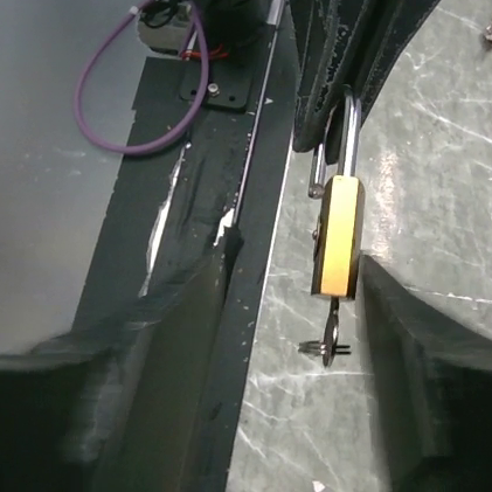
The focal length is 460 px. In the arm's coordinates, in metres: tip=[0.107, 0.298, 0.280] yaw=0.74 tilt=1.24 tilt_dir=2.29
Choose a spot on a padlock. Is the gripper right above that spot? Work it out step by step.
Padlock: at (337, 234)
Going straight down, the gripper lands at: (284, 339)
Error right in the picture ≈ 0.013 m
Error up in the picture ≈ 0.001 m
Picture right, in the arm's axes = (cos(yaw), sin(yaw)) = (cos(0.74), sin(0.74)) = (0.738, 0.674)
Picture up, in the arm's axes = (-sin(yaw), cos(yaw)) = (-0.674, 0.738)
Move = error right * picture right + error up * picture up = 0.013 * (0.738, 0.674) + 0.001 * (-0.674, 0.738) = (0.009, 0.010) m
Goal = tip + move = (0.107, 0.298) + (0.009, 0.010) = (0.116, 0.308) m
Distance to move = sqrt(0.009^2 + 0.010^2) = 0.013 m
Lined up (within 0.02 m)? 0.013 < 0.02, so yes
